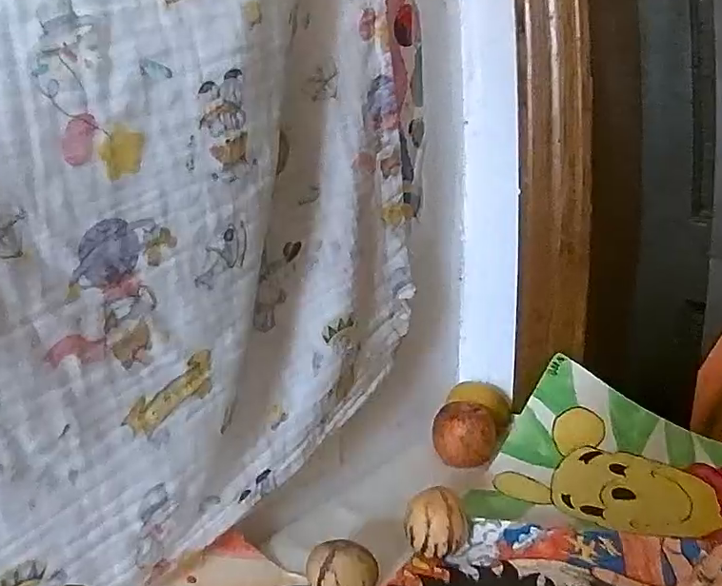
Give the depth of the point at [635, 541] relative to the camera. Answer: 19.0 in
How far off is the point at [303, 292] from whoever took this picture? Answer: 20.9 in
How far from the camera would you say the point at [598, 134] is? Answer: 26.9 in
